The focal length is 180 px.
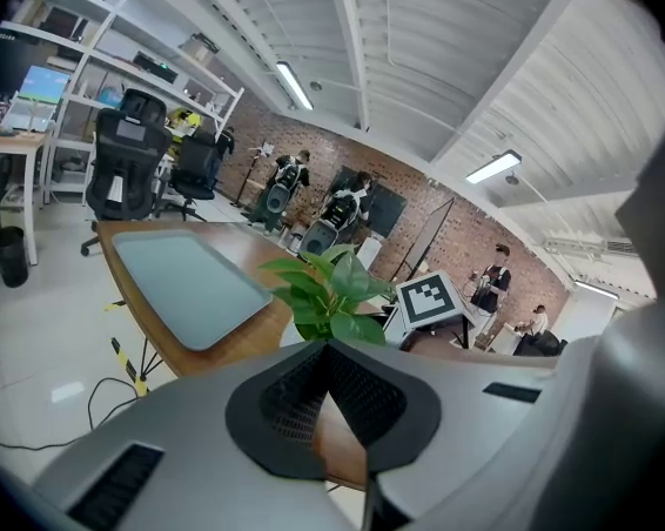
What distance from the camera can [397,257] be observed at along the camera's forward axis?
3.38 m

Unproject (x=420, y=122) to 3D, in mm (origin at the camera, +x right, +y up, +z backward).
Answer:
(1437, 2251, -2146)

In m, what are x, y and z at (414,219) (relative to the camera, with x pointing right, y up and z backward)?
(1.585, 0.874, -3.173)

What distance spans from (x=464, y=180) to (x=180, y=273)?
13.873ft

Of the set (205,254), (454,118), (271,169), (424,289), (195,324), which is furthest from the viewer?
(271,169)

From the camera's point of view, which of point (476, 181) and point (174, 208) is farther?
point (476, 181)

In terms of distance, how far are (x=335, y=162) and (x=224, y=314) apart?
3.71 m

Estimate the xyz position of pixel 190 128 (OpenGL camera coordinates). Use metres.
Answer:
(-1.782, 1.669, -1.447)

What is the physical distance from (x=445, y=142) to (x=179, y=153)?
3.95 metres

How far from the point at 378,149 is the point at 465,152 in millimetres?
1635

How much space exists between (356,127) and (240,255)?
3.89 m

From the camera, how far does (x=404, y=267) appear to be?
337.1 centimetres

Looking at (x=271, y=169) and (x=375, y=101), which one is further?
(x=271, y=169)

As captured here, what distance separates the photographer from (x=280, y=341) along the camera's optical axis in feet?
1.08

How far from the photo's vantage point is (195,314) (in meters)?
0.26

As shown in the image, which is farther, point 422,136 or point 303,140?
point 303,140

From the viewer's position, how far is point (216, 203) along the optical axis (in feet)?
9.82

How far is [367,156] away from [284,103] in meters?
2.37

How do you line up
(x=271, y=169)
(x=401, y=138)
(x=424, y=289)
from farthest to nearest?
1. (x=271, y=169)
2. (x=401, y=138)
3. (x=424, y=289)

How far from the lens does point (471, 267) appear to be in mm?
3050

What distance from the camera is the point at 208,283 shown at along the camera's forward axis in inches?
13.56

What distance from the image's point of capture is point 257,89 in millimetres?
2398

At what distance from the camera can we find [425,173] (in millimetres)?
2952
